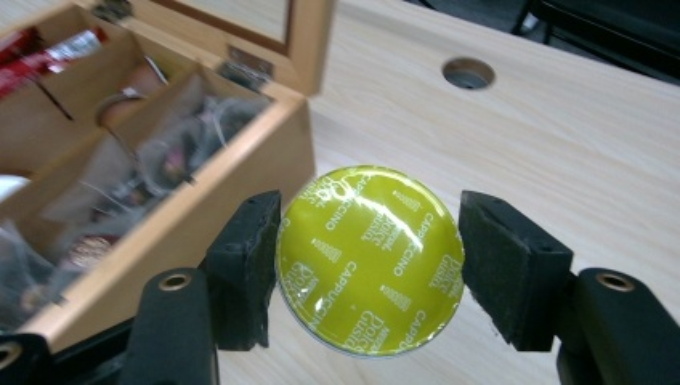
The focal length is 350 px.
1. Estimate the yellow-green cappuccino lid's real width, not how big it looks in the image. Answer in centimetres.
4.5
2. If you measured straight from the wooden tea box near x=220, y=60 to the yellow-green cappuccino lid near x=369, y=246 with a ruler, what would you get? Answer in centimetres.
19.1
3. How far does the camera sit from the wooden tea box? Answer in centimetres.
22.4
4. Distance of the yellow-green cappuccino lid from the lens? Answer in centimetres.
8.3
